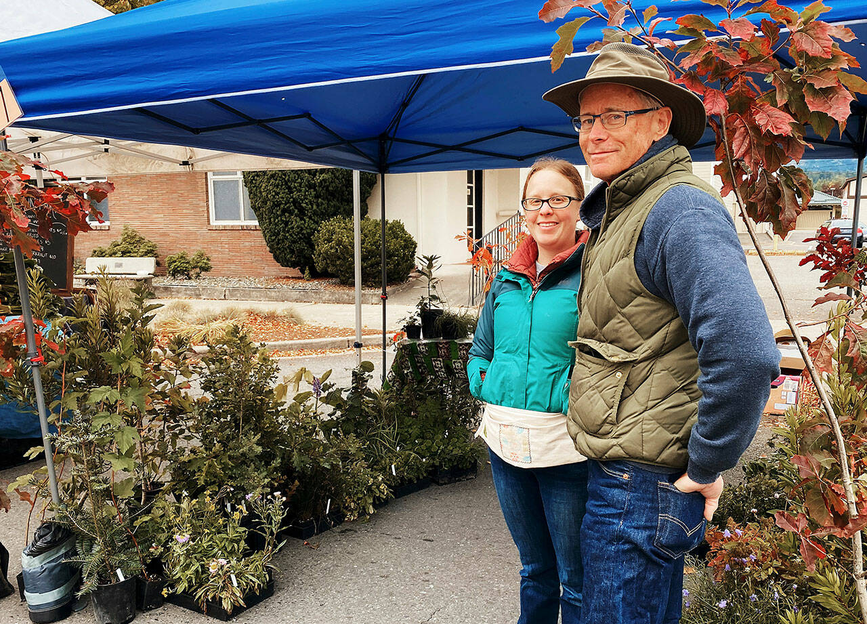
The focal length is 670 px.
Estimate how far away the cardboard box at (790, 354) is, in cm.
517.6
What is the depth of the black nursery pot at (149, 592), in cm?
296.1
